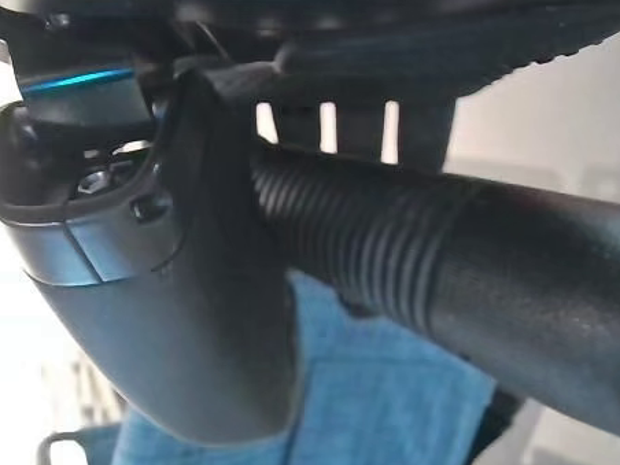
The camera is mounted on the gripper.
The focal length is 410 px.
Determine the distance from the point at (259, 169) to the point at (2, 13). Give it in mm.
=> 51 millimeters.
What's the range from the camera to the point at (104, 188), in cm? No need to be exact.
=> 6 centimeters.
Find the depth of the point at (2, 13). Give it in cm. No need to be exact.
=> 6 centimeters.
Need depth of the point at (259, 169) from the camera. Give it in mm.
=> 94 millimeters.
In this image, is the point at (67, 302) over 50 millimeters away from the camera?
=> Yes.
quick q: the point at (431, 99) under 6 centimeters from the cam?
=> No.
